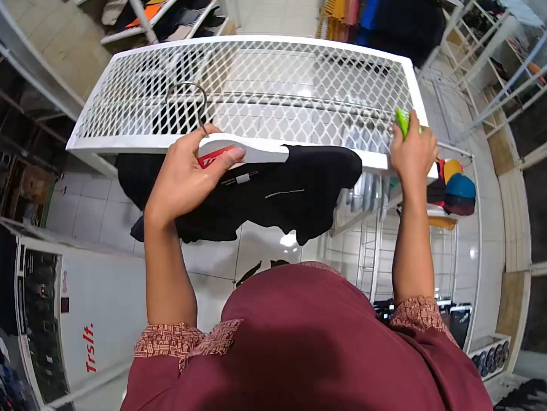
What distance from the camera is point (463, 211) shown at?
841 millimetres

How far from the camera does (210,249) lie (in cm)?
140.5

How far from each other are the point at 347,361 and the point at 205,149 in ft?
0.95

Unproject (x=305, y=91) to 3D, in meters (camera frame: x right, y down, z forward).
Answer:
(0.120, -0.433, 0.813)

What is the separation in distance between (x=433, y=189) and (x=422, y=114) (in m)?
0.60

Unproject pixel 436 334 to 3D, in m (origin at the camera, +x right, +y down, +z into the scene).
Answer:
(0.221, 0.178, 0.226)

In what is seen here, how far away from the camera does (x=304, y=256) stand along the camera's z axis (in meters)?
1.45

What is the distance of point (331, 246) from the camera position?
1.44 m

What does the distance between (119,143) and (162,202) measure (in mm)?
310

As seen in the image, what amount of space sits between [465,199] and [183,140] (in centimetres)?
117.3

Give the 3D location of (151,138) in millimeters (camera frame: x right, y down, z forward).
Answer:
(-267, -145, 450)

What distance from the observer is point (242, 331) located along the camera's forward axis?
26.5 centimetres

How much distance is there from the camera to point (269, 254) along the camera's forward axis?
1.40m

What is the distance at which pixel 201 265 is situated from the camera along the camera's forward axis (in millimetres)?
1389

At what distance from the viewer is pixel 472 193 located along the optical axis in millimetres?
823

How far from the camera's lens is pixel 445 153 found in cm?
151.8
